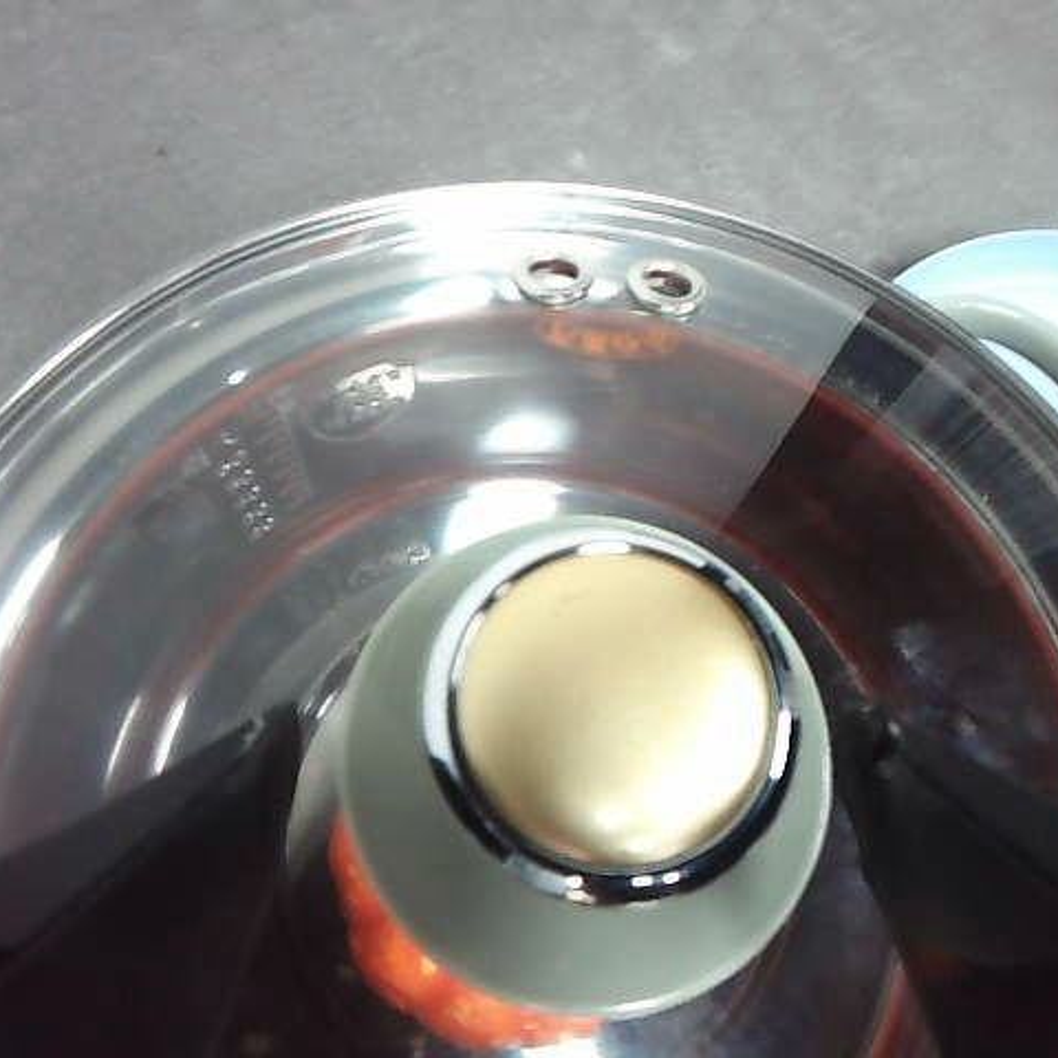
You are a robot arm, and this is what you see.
Operator: How far is the knob at column 611, row 761 from where the picture was taken?
Robot: Close to 11.5 centimeters.
Operator: Quick check: width of the knob at column 611, row 761?
Robot: It's about 3.7 centimeters across.
